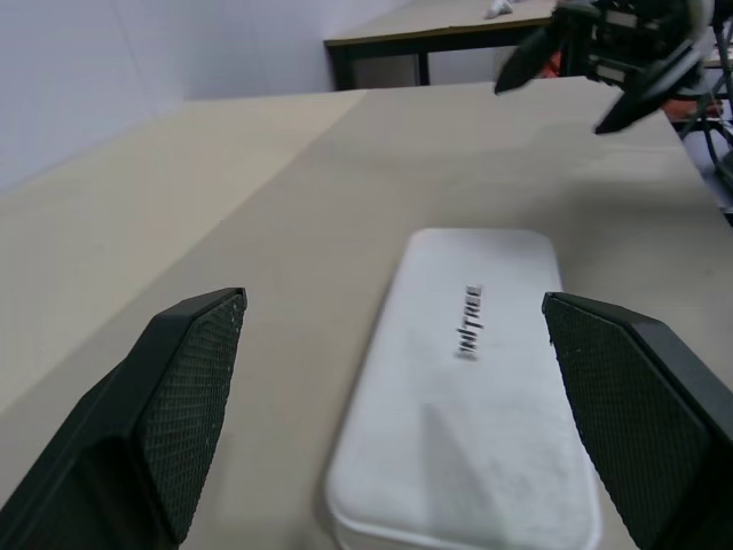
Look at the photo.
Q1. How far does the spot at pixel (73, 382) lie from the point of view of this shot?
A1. About 241 millimetres.

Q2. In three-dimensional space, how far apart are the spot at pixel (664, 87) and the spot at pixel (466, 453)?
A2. About 222 millimetres.

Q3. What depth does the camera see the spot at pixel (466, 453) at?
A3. About 159 millimetres.

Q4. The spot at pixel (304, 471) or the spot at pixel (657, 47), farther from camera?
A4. The spot at pixel (657, 47).

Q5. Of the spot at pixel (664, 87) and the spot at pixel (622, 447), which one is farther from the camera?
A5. The spot at pixel (664, 87).

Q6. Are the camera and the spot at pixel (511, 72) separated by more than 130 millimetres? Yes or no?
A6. Yes.

